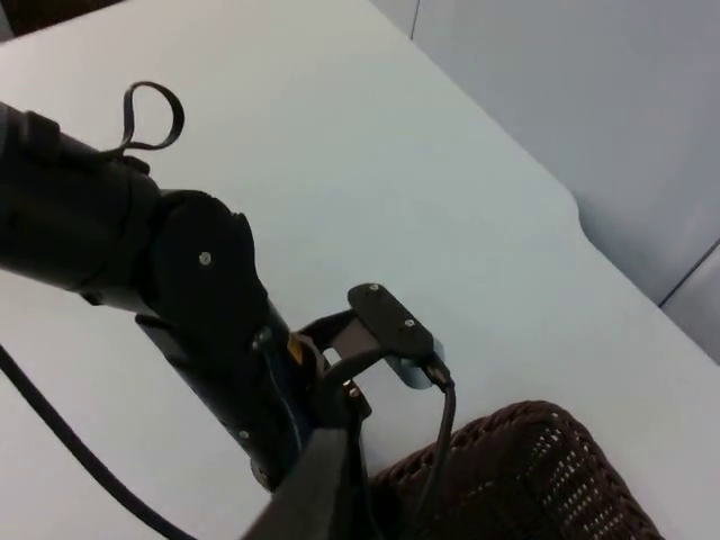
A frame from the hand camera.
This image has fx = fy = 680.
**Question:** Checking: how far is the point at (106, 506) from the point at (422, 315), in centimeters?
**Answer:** Straight line: 29.7 cm.

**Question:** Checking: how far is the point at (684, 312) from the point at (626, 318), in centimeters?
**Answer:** Straight line: 6.7 cm.

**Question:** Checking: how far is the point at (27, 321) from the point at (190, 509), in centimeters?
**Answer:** Straight line: 21.2 cm.

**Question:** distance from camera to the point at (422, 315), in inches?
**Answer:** 24.2 in from the camera.

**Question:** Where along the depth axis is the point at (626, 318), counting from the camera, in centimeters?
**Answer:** It's roughly 63.5 cm from the lens.

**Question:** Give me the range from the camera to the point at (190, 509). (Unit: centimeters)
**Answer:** Estimated at 50.6 cm.

